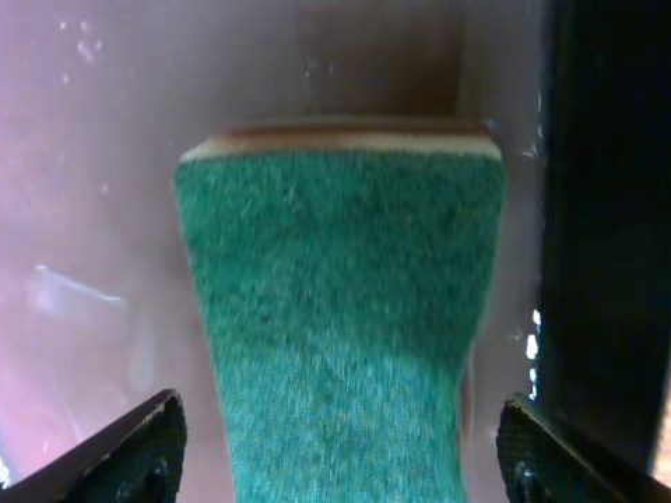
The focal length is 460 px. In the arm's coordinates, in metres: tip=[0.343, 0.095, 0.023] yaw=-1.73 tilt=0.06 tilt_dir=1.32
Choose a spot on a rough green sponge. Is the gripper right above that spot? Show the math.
Rough green sponge: pixel (338, 238)
Where the gripper would land: (338, 416)
Gap right in the image ≈ 0.001 m
Gap up in the image ≈ 0.041 m
Image right, in the arm's axes = (cos(yaw), sin(yaw)) = (cos(-1.73), sin(-1.73)) = (-0.159, -0.987)
Image up, in the arm's axes = (-sin(yaw), cos(yaw)) = (0.987, -0.159)
Move = gap right × image right + gap up × image up = 0.001 × (-0.159, -0.987) + 0.041 × (0.987, -0.159) = (0.040, -0.008) m
Goal = tip + move = (0.343, 0.095) + (0.040, -0.008) = (0.383, 0.087) m
Length of the move = √(0.040² + (-0.008)²) = 0.041 m
Lined up (within 0.02 m)? 0.041 ≥ 0.02, so no
